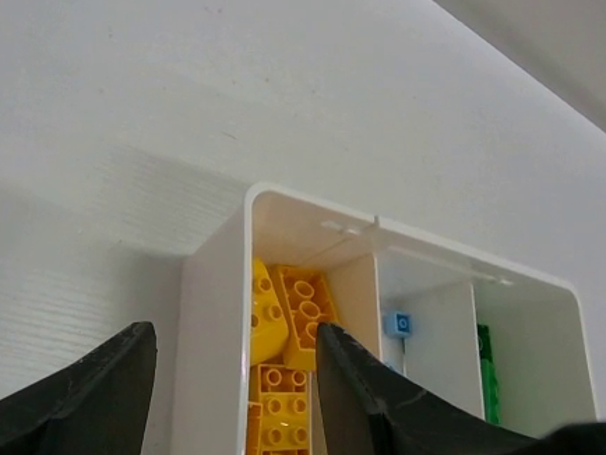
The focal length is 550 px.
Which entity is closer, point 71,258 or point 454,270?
point 71,258

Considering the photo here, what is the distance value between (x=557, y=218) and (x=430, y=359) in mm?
328

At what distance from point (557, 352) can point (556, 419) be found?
0.047 metres

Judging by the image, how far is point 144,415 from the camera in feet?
0.431

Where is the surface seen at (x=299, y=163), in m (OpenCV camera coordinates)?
(-0.003, -0.046, 0.404)

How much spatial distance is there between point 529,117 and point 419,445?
0.660 m

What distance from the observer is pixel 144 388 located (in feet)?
0.432

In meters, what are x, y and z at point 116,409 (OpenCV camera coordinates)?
(-0.037, 0.036, 0.104)

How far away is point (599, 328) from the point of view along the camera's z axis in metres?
0.606

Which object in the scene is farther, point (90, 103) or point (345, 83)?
point (345, 83)

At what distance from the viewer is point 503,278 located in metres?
0.369

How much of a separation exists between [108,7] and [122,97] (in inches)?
2.46

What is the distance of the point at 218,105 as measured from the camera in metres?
0.375

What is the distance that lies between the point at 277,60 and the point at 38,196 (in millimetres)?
217

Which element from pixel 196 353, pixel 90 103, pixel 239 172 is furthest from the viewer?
pixel 239 172

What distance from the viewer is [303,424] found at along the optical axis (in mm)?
302

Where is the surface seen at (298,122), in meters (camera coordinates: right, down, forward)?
(-0.005, -0.078, 0.417)

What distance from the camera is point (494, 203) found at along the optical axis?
1.813 feet

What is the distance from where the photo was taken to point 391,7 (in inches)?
21.56

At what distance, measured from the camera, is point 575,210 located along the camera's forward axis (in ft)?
2.158

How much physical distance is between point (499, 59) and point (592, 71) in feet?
0.488

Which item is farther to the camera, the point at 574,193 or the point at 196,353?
the point at 574,193

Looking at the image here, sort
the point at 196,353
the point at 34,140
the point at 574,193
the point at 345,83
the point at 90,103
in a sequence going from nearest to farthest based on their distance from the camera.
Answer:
the point at 196,353 → the point at 34,140 → the point at 90,103 → the point at 345,83 → the point at 574,193
